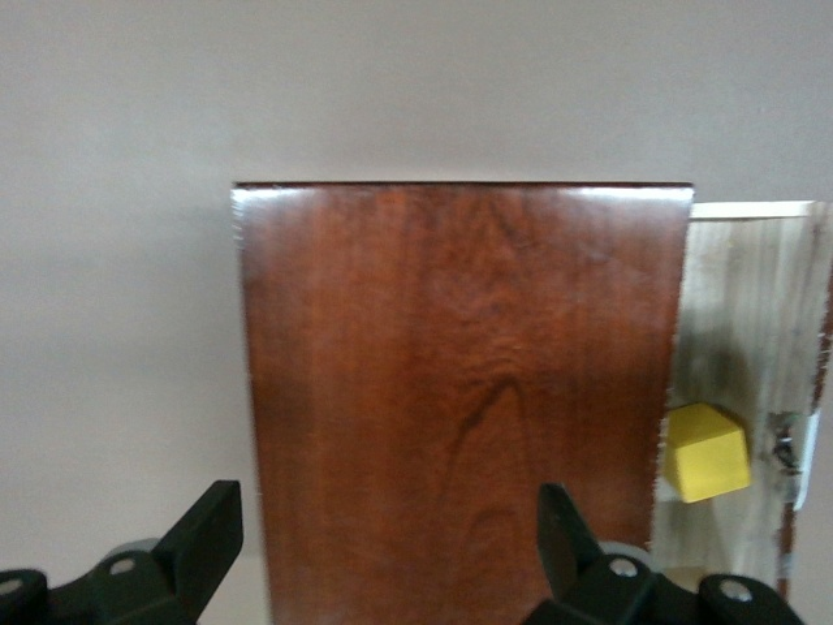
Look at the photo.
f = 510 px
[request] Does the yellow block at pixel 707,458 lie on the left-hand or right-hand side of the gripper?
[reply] Right.
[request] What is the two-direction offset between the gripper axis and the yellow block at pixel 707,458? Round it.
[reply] Right by 22 cm / down by 6 cm.
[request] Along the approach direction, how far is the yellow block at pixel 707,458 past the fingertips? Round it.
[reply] 19 cm.
